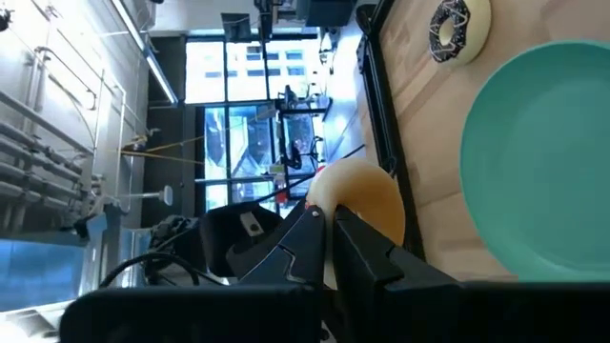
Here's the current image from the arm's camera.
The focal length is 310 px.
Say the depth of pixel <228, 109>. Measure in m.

4.810 meters

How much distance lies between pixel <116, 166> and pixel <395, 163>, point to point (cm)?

399.4 centimeters

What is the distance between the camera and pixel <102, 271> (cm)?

289.6 centimeters

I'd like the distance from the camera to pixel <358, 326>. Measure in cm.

7.3 centimeters

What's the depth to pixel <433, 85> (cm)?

43.6 centimeters

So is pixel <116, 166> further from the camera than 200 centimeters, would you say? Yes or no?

yes

